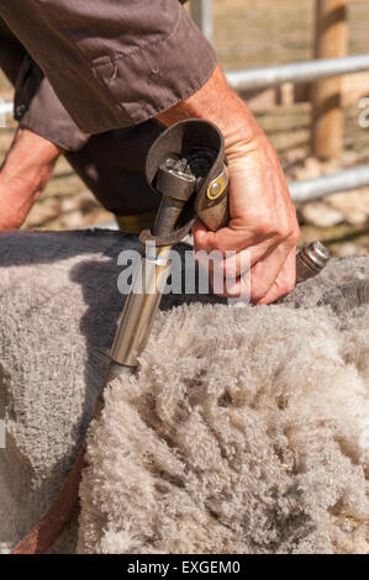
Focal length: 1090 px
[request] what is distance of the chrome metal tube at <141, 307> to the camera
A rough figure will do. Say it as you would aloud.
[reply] Twenty-nine inches.
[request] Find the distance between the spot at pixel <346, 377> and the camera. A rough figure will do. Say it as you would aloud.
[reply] Twenty-nine inches.
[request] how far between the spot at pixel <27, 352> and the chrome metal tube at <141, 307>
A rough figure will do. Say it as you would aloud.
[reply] Five inches.
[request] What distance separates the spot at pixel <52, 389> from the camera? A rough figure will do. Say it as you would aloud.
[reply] Thirty-two inches.
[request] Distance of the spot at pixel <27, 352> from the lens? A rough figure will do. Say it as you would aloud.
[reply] Thirty-two inches.
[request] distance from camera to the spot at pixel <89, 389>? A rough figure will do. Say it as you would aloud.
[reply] Thirty-two inches.
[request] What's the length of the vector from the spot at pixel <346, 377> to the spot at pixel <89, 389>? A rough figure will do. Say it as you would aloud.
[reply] Eight inches.
